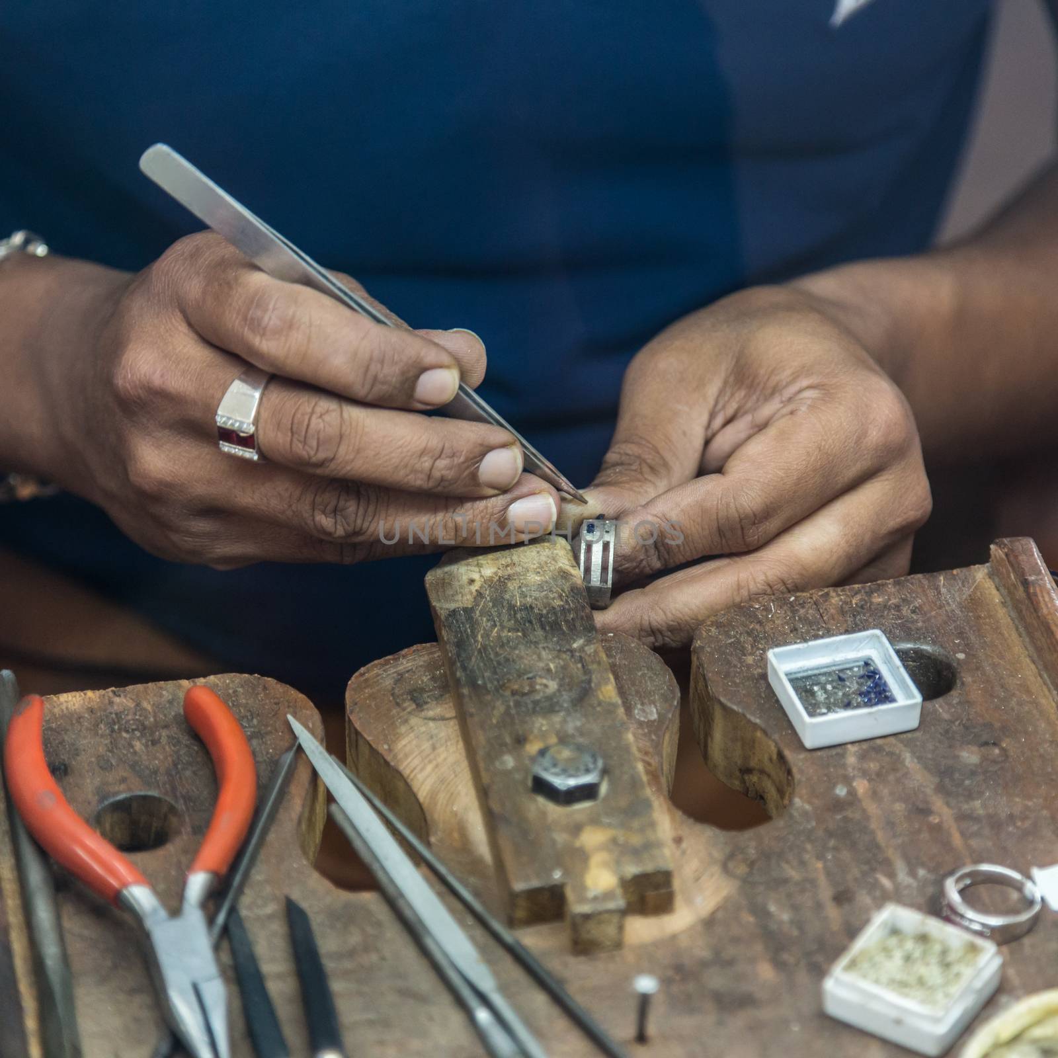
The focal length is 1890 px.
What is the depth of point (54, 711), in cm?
50.3
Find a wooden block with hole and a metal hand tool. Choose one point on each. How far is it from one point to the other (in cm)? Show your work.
Wooden block with hole: pixel (537, 726), depth: about 47.9 cm
Metal hand tool: pixel (308, 276), depth: about 50.3 cm
Offset in the image plane: about 13.2 cm
Depth offset = 50.3 - 47.9 = 2.4 cm
Straight-line distance = sqrt(offset in the image plane^2 + depth offset^2) = sqrt(13.2^2 + 2.4^2) = 13.4 cm
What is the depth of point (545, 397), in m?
0.706
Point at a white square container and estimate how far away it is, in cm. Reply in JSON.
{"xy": [859, 712], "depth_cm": 48.7}
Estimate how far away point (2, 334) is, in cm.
62.6
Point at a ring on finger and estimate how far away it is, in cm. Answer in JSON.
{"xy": [241, 415], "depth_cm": 52.2}
